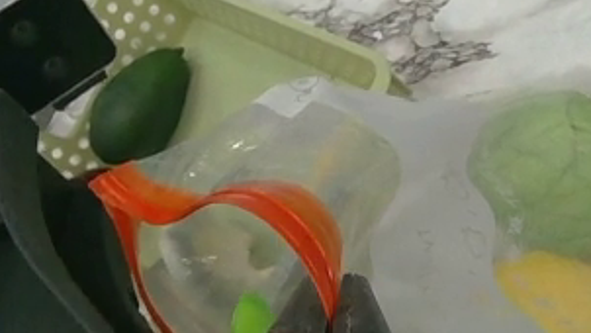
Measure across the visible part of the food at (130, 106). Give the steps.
Real size ~ 6.9 cm
Edge pixels: (92, 106), (182, 106)
Size in the image = 182 - 92 = 90 px
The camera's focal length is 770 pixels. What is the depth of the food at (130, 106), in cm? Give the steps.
Distance from the camera = focal length * real size / size in the image = 770 * 6.9 / 90 = 59.0 cm
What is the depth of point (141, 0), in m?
0.58
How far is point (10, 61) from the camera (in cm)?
24.1
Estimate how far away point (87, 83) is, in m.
0.27
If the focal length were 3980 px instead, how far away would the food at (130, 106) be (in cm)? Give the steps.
Distance from the camera = focal length * real size / size in the image = 3980 * 6.9 / 90 = 305.1 cm
